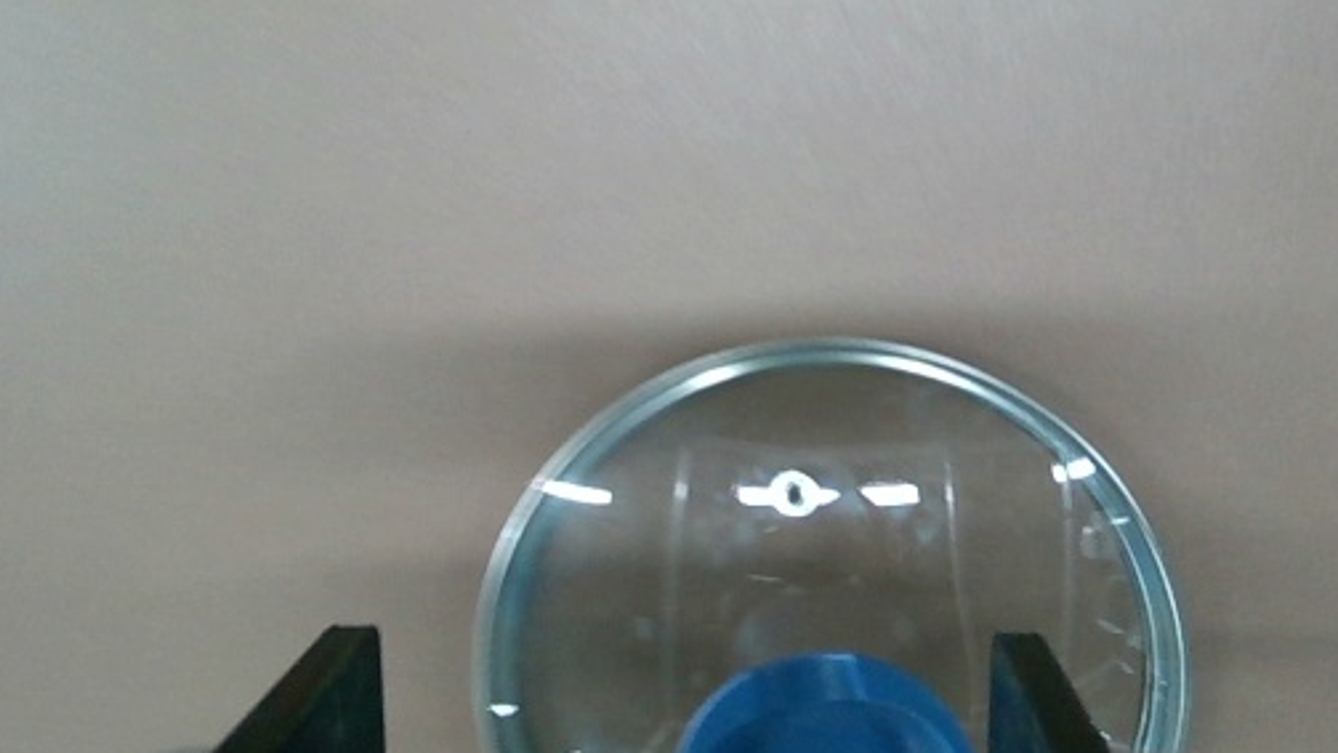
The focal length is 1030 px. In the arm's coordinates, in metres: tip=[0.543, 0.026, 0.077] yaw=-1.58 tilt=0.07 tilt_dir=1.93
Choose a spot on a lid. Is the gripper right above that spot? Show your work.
Lid: at (618, 600)
Spot straight below the gripper: (734, 483)
Gap right in the picture ~ -0.029 m
Gap up in the picture ~ -0.028 m
Picture right, in the arm's axes = (cos(yaw), sin(yaw)) = (cos(-1.58), sin(-1.58)) = (-0.009, -1.000)
Picture up, in the arm's axes = (-sin(yaw), cos(yaw)) = (1.000, -0.009)
Move = gap right * picture right + gap up * picture up = -0.029 * (-0.009, -1.000) + (-0.028) * (1.000, -0.009) = (-0.028, 0.029) m
Target = tip + move = (0.543, 0.026) + (-0.028, 0.029) = (0.515, 0.055) m
Distance to move = sqrt((-0.028)**2 + 0.029**2) = 0.040 m
Lined up (within 0.02 m)? 0.040 >= 0.02, so no
